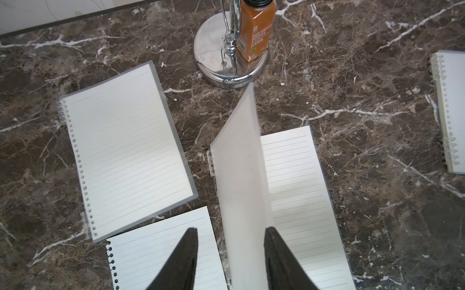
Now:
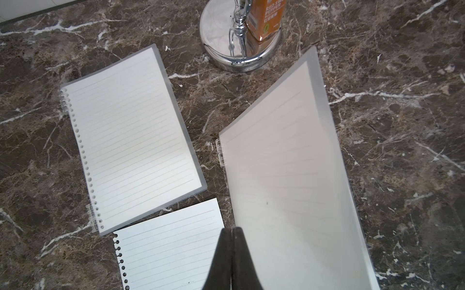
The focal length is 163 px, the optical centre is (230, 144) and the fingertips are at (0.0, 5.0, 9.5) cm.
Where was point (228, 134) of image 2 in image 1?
[219, 146]
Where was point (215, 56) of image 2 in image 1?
[207, 74]
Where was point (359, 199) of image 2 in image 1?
[338, 207]
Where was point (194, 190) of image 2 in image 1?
[186, 198]
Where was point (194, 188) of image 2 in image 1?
[186, 196]
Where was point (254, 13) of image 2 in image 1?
[242, 38]
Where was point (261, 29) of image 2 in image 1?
[249, 52]
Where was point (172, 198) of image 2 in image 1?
[164, 206]
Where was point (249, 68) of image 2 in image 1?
[238, 85]
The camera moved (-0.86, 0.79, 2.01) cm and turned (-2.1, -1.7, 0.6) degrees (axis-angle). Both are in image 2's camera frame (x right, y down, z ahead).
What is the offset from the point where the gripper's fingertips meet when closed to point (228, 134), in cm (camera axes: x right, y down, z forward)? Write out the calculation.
In image 1: (219, 146)
Lens distortion: small
Without the rotation = (219, 146) rotated by (2.1, 1.7, -0.6) degrees = (224, 140)
Disparity in y = 140 - 134 = 6 px, too small to triangulate
Depth by eye: about 24.9 cm
Right of the camera = (x - centre x) * depth / focal length = (228 - 230) * 24.9 / 163 = -0.3 cm
Down from the camera = (y - centre y) * depth / focal length = (134 - 144) * 24.9 / 163 = -1.5 cm
Offset = (right, down, depth) - fingertips = (-0.3, -1.5, 24.9) - (0.0, 5.0, 9.5) = (-0.3, -6.5, 15.4) cm
Would closing now pinch that exact spot? no
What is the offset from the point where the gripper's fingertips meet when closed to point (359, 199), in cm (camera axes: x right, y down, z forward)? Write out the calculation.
In image 1: (338, 207)
Lens distortion: small
Without the rotation = (338, 207) rotated by (2.1, 1.7, -0.6) degrees = (344, 200)
Disparity in x = 344 - 359 = -15 px
Pixels from centre = 344 - 230 = 114 px
Depth = (focal length * move right - pixels from centre * move ahead) / disparity = (163 * (-0.86) - 114 * 2.01) / (-15) = (-140.18 - 229.14) / (-15) = -369.32 / (-15) = 24.6 cm
Right of the camera: about 19.5 cm
Down from the camera: about 7.8 cm
Offset = (right, down, depth) - fingertips = (19.5, 7.8, 24.6) - (0.0, 5.0, 9.5) = (19.5, 2.8, 15.1) cm
Would closing now pinch that exact spot? no
